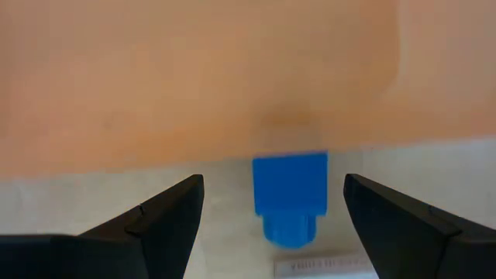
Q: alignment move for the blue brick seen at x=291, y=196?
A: 0.9 cm to the right and 0.8 cm down
